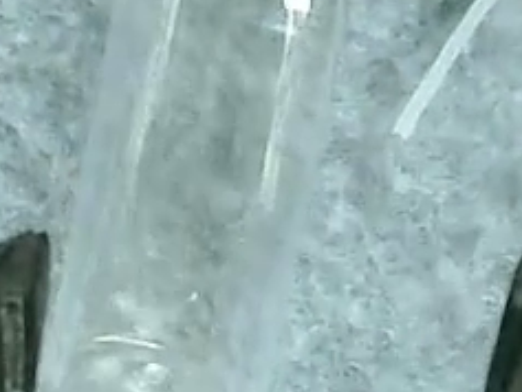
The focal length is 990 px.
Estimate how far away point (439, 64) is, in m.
0.187
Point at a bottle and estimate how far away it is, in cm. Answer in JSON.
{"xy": [197, 168], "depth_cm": 20.0}
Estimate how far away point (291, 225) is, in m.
0.203
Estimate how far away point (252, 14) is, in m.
0.196
